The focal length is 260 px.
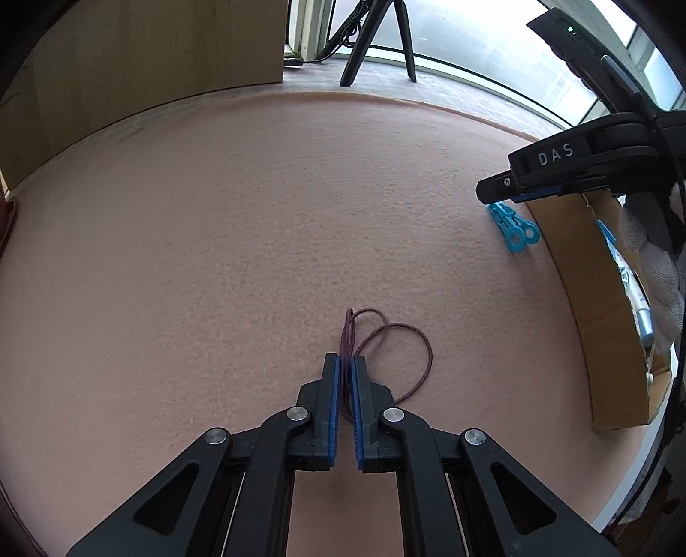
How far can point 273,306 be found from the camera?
0.130m

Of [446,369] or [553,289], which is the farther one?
[553,289]

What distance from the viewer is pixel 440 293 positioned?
14.7 centimetres

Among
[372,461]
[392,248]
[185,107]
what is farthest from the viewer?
[185,107]

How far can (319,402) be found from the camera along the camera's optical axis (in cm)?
8.2

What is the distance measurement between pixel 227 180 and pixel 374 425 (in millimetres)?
173

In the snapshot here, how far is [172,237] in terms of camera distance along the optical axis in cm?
13.6

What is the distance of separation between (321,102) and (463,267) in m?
0.215

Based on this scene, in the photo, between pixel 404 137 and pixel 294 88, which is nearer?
pixel 404 137

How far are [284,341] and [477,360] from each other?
0.107 metres

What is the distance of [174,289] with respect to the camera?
12.4cm

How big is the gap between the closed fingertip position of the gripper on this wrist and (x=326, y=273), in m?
0.047

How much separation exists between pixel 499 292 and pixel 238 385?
0.166 m

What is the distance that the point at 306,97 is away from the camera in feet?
0.720

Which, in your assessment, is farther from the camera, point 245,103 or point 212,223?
point 245,103

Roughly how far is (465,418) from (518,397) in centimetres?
4.3

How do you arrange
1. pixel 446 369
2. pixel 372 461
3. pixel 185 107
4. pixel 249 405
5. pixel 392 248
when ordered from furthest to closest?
pixel 185 107, pixel 392 248, pixel 446 369, pixel 249 405, pixel 372 461

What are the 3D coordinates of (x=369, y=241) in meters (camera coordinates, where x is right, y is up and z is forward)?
(0.015, 0.030, 0.154)

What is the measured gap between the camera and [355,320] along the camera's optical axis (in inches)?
5.24

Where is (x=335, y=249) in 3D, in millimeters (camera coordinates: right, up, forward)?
(-5, 24, 148)

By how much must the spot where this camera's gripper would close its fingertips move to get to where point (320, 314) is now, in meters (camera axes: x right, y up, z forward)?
(-0.012, 0.024, 0.001)

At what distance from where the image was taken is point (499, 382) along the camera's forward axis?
0.130 meters

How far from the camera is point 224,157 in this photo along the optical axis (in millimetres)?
169

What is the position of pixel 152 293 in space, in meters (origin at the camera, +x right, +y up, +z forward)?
(-0.109, -0.001, 0.121)

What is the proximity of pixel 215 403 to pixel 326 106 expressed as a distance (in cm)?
26.6

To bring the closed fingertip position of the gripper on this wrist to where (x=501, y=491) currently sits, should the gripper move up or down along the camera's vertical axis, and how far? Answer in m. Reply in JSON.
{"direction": "down", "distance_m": 0.019}

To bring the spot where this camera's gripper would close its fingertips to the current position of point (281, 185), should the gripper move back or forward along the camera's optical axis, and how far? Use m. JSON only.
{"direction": "forward", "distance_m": 0.032}
